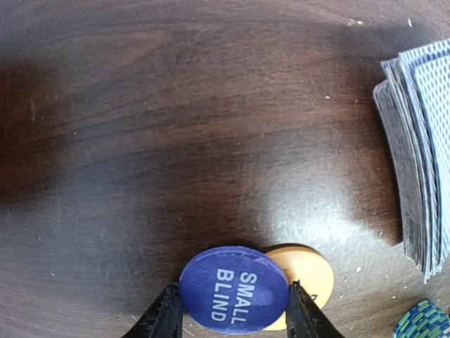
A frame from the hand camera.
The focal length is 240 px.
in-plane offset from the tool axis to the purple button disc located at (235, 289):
0.00 meters to the right, 0.01 meters up
